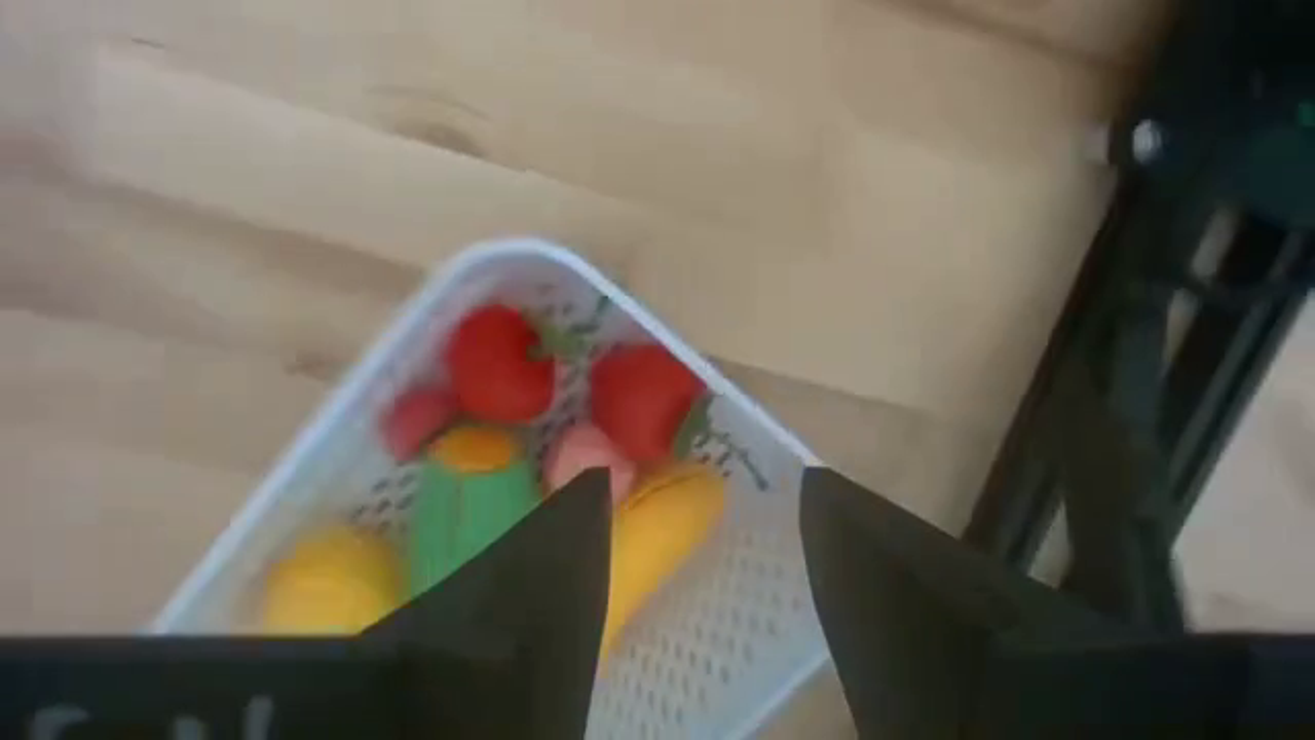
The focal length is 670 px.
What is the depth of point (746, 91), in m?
0.23
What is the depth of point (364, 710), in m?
0.03
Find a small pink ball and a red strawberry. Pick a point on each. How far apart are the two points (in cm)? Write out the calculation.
Small pink ball: at (582, 451), depth ≈ 23.7 cm
Red strawberry: at (500, 360), depth ≈ 21.9 cm
Difference in the image plane ≈ 4.1 cm
Depth difference = 23.7 - 21.9 = 1.8 cm
Total distance = sqrt(difference in the image plane^2 + depth difference^2) = sqrt(4.1^2 + 1.8^2) = 4.5 cm
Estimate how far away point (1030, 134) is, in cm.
23.7
